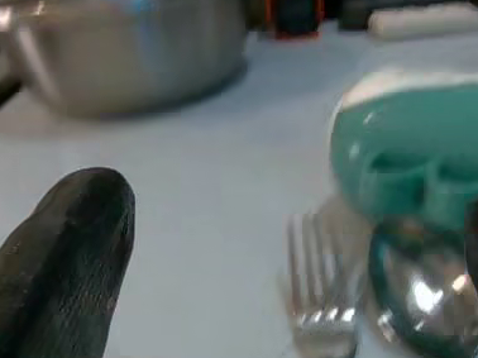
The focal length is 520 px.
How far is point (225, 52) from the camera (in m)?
0.478
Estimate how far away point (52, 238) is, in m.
0.072
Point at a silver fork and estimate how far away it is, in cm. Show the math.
Pixel: (321, 305)
Edge pixels: (297, 348), (357, 344)
Size in the image = sqrt((357 - 297)^2 + (348 - 344)^2) = 60 px
Physical size ≈ 2.4 cm
Depth = focal length * physical size / size in the image = 520 * 2.4 / 60 = 20.8 cm
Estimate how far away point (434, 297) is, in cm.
19.2
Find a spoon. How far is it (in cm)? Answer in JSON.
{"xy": [429, 306], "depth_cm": 19.0}
